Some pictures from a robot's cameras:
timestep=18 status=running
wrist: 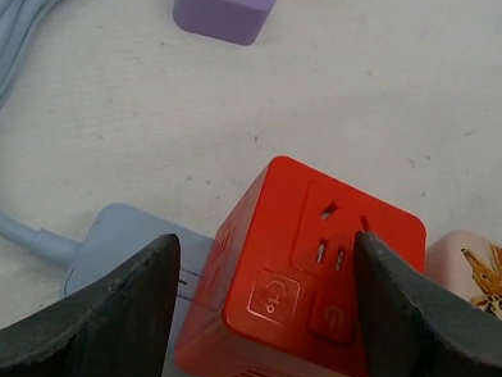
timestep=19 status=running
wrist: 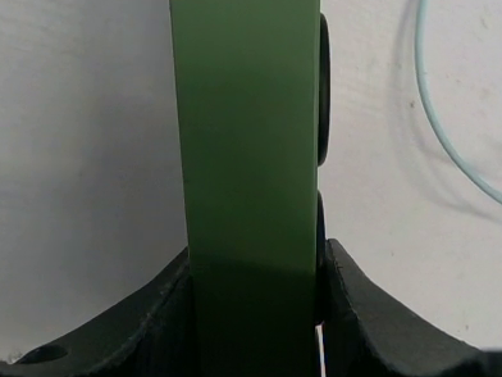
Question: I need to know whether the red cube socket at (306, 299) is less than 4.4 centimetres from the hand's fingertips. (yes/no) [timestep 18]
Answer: Yes.

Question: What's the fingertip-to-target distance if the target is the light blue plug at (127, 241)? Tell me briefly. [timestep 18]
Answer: Around 7.0 centimetres, I'd say.

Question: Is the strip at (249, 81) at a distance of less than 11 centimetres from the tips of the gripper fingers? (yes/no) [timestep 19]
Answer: Yes.

